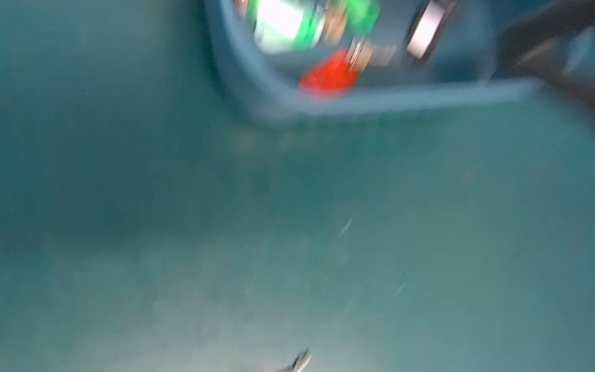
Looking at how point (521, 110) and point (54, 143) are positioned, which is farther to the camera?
point (521, 110)

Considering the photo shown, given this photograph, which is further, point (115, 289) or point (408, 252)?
point (408, 252)

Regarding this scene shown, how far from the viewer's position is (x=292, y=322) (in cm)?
25.9

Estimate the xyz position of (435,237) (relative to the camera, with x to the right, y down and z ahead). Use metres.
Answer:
(0.089, 0.031, 0.308)

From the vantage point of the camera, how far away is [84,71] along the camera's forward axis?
225 millimetres

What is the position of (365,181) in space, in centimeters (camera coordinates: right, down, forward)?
(4.1, -0.4, 29.1)

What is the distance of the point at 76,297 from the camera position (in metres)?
0.211

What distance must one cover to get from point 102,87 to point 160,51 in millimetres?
41

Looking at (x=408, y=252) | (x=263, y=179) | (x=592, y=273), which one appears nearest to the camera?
(x=263, y=179)

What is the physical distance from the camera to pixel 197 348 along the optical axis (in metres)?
0.234

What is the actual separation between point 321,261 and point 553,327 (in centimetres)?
18.4

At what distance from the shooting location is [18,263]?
0.661 ft

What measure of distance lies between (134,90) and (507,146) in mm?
275

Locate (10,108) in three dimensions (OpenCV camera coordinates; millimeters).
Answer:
(-155, -38, 207)

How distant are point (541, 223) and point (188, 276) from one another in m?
0.265

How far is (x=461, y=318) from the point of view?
308 mm

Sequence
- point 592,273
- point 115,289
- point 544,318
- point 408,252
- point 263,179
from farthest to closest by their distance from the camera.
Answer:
1. point 592,273
2. point 544,318
3. point 408,252
4. point 263,179
5. point 115,289

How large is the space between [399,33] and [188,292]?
224mm

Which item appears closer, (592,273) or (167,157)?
(167,157)

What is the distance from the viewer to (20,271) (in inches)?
7.94

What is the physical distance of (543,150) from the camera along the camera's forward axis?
361 mm

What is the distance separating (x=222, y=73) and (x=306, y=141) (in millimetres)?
69

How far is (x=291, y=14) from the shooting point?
0.891 ft
